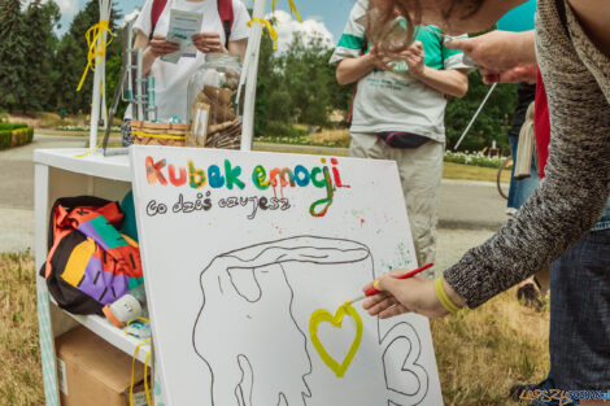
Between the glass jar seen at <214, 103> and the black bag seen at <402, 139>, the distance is 0.9 m.
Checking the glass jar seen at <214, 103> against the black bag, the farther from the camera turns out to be the black bag.
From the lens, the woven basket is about 2.0 m away.
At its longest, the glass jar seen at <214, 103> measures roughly 0.2 m.
